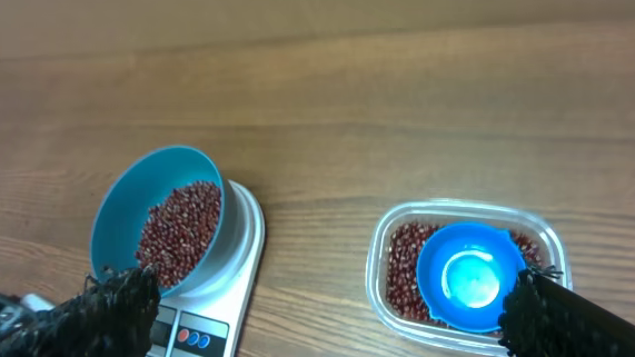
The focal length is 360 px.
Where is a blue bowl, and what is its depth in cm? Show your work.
Pixel: (469, 263)
Opposite edges: (446, 321), (487, 225)
Span in the image = √((487 - 446)² + (321 - 225)²) = 104 px
Physical span ≈ 8.8 cm
Distance = focal length · physical span / span in the image = 360 · 8.8 / 104 = 30.5 cm
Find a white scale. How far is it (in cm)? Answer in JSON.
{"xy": [196, 330], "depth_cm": 39.9}
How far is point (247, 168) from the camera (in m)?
0.50
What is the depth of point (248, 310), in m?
0.41
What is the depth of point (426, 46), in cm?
50.2
